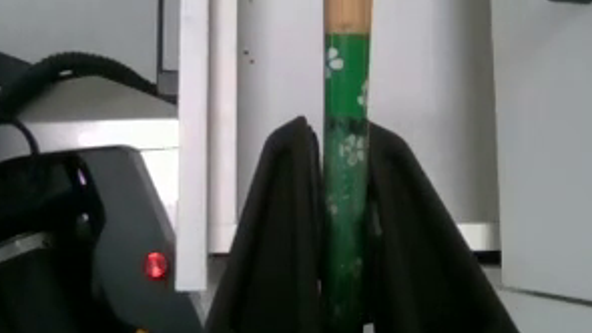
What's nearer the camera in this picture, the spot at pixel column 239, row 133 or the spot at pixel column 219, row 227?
the spot at pixel column 219, row 227
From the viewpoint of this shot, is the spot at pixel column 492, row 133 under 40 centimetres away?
no
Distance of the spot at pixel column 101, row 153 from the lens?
~67.6 centimetres
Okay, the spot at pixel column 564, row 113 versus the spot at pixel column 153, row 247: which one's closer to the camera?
the spot at pixel column 564, row 113
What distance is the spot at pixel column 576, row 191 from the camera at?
~29.0 centimetres
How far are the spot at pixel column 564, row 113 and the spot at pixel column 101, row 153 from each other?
~49.6 centimetres
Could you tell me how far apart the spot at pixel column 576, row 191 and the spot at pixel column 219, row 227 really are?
~21.2 centimetres
